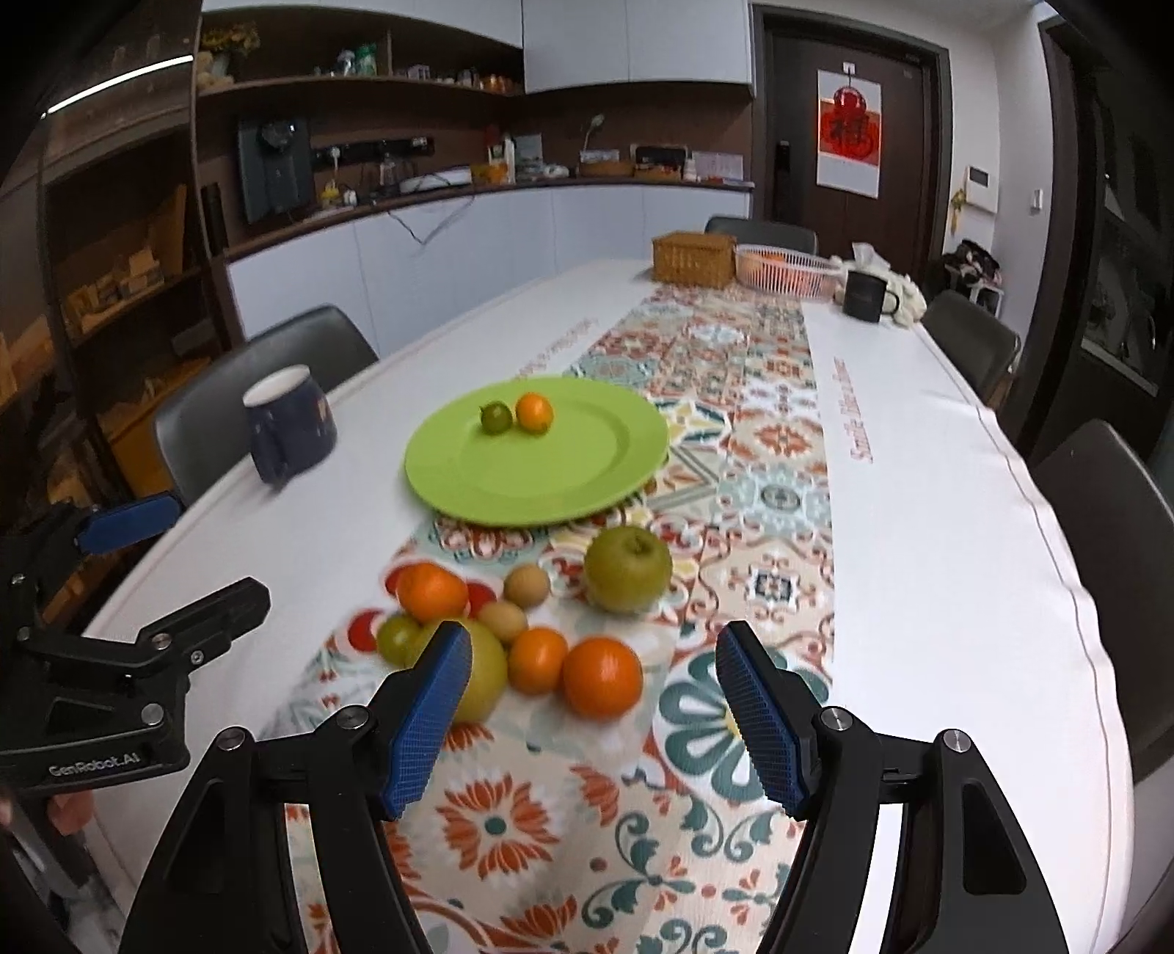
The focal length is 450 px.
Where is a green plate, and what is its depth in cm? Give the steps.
Location: (605, 442)
Opposite edges: (404, 466), (667, 436)
Size in pixels = sqrt((667 - 404)**2 + (466 - 436)**2) = 265 px
Physical size ~ 21.4 cm
Distance from the camera = focal length * physical size / size in pixels = 450 * 21.4 / 265 = 36.3 cm
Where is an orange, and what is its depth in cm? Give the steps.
Location: (601, 671)
Opposite edges: (563, 677), (643, 677)
Size in pixels = 643 - 563 = 80 px
Physical size ~ 3.6 cm
Distance from the camera = focal length * physical size / size in pixels = 450 * 3.6 / 80 = 20.2 cm
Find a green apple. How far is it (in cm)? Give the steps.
Location: (629, 561)
Opposite edges: (583, 566), (671, 572)
Size in pixels = sqrt((671 - 583)**2 + (572 - 566)**2) = 88 px
Physical size ~ 4.7 cm
Distance from the camera = focal length * physical size / size in pixels = 450 * 4.7 / 88 = 24.0 cm
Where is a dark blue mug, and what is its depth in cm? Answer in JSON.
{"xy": [291, 422], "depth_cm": 34.7}
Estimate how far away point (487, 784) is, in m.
0.179
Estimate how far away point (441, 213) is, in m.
1.169
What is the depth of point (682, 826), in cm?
16.2
